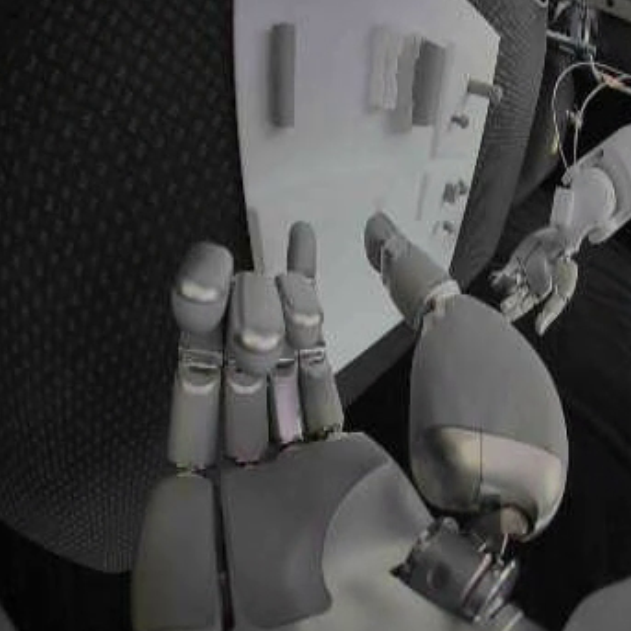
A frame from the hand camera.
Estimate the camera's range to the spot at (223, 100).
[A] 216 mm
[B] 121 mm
[B] 121 mm
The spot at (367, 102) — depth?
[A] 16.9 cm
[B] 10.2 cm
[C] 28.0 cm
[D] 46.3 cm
[A] 16.9 cm
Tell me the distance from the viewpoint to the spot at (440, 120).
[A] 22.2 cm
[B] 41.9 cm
[A] 22.2 cm
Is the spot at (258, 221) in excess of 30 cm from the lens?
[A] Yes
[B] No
[B] No
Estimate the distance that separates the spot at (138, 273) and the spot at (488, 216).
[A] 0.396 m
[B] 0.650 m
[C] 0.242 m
[B] 0.650 m
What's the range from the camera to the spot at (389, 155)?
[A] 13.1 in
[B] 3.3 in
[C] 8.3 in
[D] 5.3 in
[C] 8.3 in
